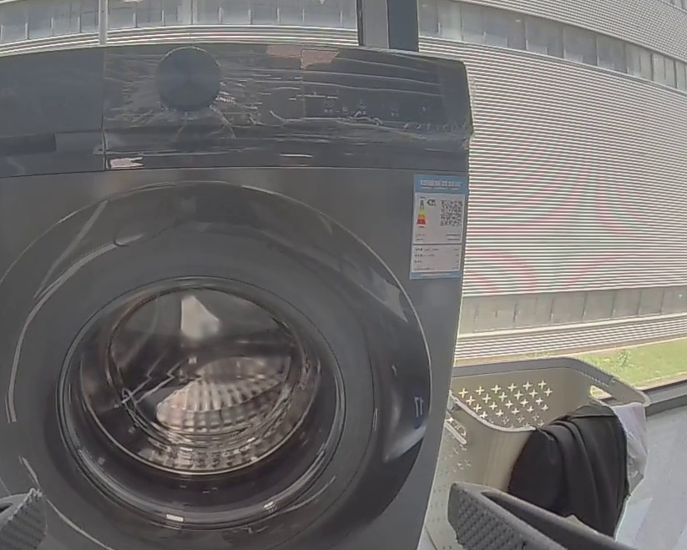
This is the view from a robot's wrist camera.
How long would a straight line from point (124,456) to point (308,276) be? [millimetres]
328 millimeters

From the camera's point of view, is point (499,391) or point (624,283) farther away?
Point (624,283)

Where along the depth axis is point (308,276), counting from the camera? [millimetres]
406 millimeters

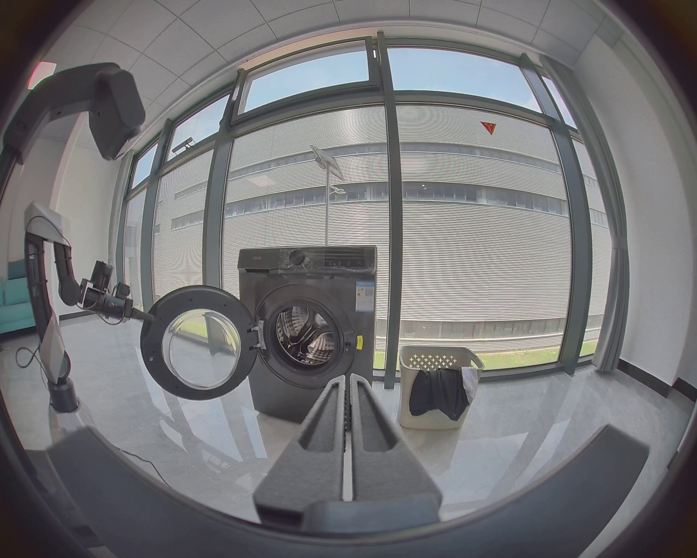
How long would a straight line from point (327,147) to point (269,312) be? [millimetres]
1215 millimeters

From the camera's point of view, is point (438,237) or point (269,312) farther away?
Point (438,237)

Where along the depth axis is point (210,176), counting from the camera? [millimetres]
1288 millimeters

